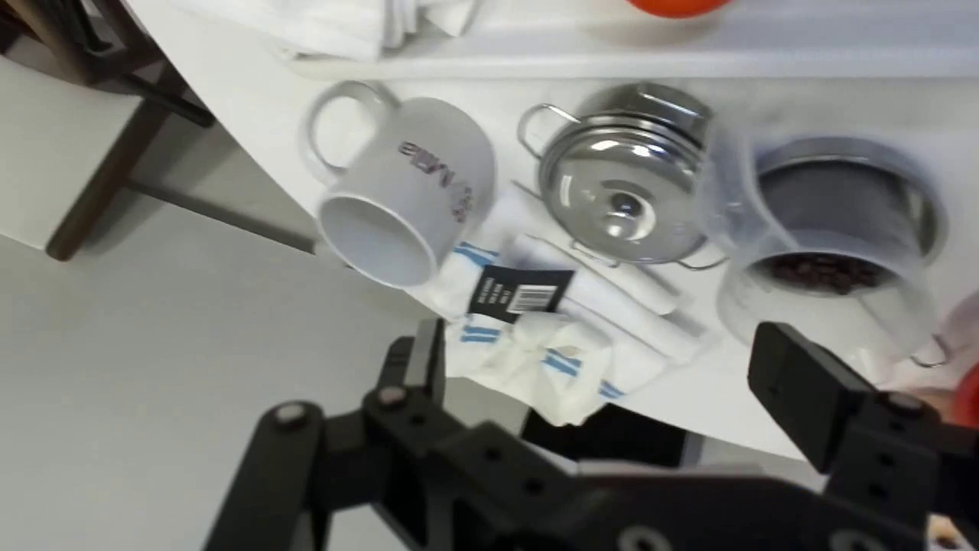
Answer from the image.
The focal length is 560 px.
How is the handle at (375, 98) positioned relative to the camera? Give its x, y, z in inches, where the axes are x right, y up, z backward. (-2.8, 4.3, -13.7)
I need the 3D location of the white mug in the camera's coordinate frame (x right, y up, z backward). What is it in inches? (-1.6, 1.9, -12.1)
